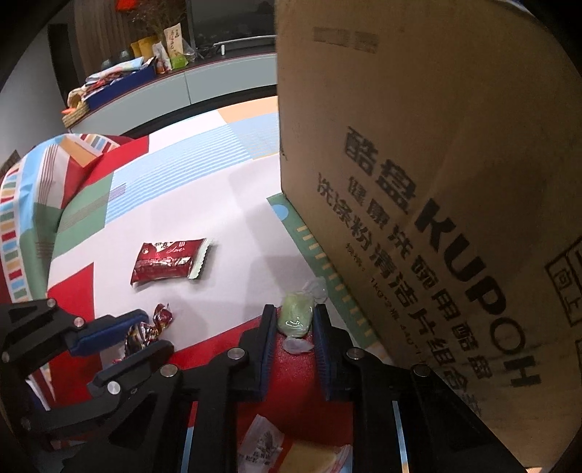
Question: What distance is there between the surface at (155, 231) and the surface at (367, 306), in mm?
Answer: Around 168 millimetres.

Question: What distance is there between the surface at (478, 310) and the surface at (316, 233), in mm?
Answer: Around 110 millimetres.

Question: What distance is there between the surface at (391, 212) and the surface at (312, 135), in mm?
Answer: Around 53 millimetres.

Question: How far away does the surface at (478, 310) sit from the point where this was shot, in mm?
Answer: Around 46 millimetres.

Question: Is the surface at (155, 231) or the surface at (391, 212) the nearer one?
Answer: The surface at (391, 212).

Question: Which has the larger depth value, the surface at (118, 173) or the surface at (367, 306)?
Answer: The surface at (118, 173).

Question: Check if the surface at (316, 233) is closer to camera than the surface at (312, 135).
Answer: Nope.

